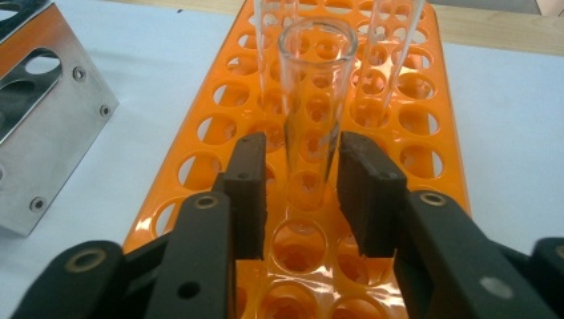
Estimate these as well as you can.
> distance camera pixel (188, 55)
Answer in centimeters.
Depth: 23.7 centimeters.
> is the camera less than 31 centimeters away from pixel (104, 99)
Yes.
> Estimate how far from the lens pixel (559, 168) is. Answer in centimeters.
It's 17.6 centimeters away.
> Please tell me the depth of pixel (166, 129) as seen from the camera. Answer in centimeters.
Around 19.4 centimeters.
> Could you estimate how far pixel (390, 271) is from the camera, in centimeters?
Depth: 9.6 centimeters.
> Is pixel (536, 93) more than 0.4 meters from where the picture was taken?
No.
